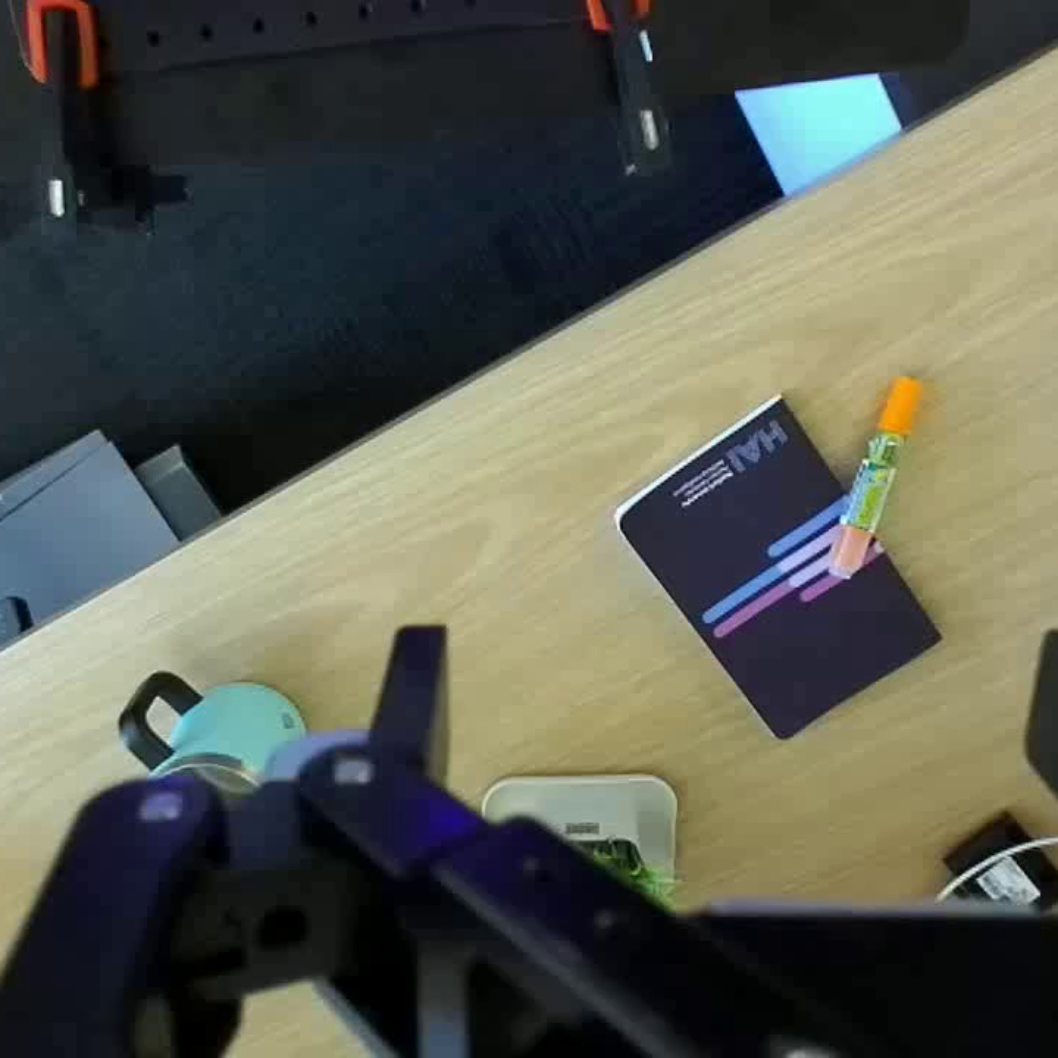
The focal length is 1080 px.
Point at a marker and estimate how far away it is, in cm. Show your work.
Location: (863, 509)
Opposite edges: (841, 576), (908, 377)
Size in the image = sqrt((908 - 841)**2 + (576 - 377)**2) = 210 px
Physical size ~ 13.5 cm
Depth = focal length * physical size / size in the image = 1080 * 13.5 / 210 = 69.4 cm
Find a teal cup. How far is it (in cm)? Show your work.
Location: (243, 722)
Opposite edges: (126, 706), (276, 749)
Size in the image = sqrt((276 - 126)**2 + (749 - 706)**2) = 156 px
Physical size ~ 9.9 cm
Depth = focal length * physical size / size in the image = 1080 * 9.9 / 156 = 68.5 cm
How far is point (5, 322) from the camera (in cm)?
140.8
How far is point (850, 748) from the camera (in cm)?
78.8
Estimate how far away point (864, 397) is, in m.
0.70
